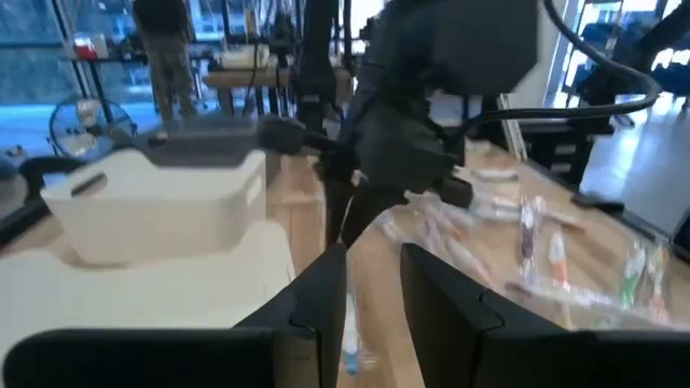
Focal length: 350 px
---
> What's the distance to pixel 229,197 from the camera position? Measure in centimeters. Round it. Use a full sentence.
The camera is separated from pixel 229,197 by 32 cm.
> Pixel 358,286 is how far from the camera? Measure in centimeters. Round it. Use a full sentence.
Judging by eye, pixel 358,286 is 33 cm from the camera.
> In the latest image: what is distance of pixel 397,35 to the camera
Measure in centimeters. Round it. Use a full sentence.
The distance from the camera to pixel 397,35 is 23 cm.
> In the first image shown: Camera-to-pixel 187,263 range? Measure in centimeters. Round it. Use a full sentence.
Pixel 187,263 appears at a camera distance of 27 cm.
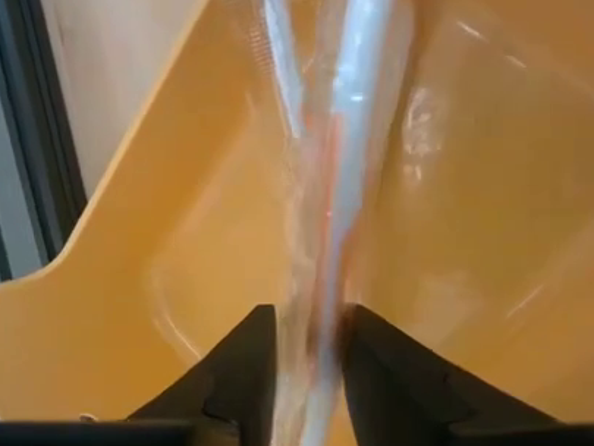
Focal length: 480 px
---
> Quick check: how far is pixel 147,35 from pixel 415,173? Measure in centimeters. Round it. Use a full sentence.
Pixel 147,35 and pixel 415,173 sit about 13 cm from each other.
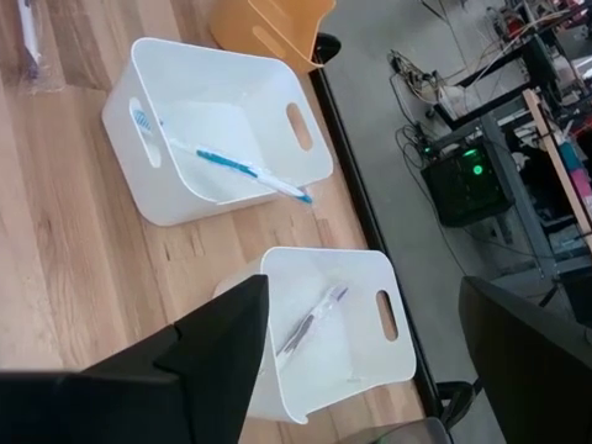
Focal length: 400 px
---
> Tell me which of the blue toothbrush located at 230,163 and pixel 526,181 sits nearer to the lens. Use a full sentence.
From the camera's viewpoint, the closer of the blue toothbrush located at 230,163 and pixel 526,181 is the blue toothbrush located at 230,163.
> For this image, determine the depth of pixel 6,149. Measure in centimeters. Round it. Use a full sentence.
The estimated depth of pixel 6,149 from the camera is 30 cm.
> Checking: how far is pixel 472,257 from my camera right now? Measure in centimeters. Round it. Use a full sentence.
From the lens, pixel 472,257 is about 317 cm away.
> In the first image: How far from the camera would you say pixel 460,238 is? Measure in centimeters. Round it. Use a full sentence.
Pixel 460,238 lies at roughly 39 cm from the camera.
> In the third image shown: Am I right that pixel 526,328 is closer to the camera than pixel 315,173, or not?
Yes
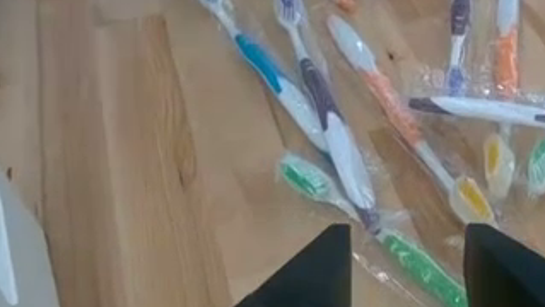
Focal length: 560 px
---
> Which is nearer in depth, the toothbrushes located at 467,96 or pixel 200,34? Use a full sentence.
Between the toothbrushes located at 467,96 and pixel 200,34, the one closer to the camera is the toothbrushes located at 467,96.
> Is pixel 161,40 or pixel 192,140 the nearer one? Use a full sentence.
Of pixel 161,40 and pixel 192,140, the shallower in depth is pixel 192,140.
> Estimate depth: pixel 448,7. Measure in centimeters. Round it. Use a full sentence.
From the viewpoint of this photo, pixel 448,7 is 34 cm away.
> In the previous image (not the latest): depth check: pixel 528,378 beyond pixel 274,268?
No
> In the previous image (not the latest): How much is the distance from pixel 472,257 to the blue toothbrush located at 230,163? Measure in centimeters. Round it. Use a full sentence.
Going straight from pixel 472,257 to the blue toothbrush located at 230,163 covers 319 cm.
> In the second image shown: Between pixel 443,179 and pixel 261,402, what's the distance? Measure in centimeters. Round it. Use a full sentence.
The distance separating pixel 443,179 and pixel 261,402 is roughly 11 cm.
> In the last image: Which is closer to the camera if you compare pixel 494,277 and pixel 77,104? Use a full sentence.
Of pixel 494,277 and pixel 77,104, the lower depth value goes to pixel 494,277.
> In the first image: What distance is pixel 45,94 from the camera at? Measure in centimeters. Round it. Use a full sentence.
Looking through the camera, pixel 45,94 is about 373 cm away.
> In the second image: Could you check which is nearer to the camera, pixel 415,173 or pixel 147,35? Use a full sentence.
Comparing pixel 415,173 and pixel 147,35, the smaller distance from the camera belongs to pixel 415,173.
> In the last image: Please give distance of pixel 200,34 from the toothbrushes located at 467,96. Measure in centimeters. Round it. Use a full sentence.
Between pixel 200,34 and the toothbrushes located at 467,96, the distance is 17 cm.
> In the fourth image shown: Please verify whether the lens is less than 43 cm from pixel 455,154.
Yes
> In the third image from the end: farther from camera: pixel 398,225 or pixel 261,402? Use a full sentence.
Comparing pixel 398,225 with pixel 261,402, the object at greater depth is pixel 398,225.
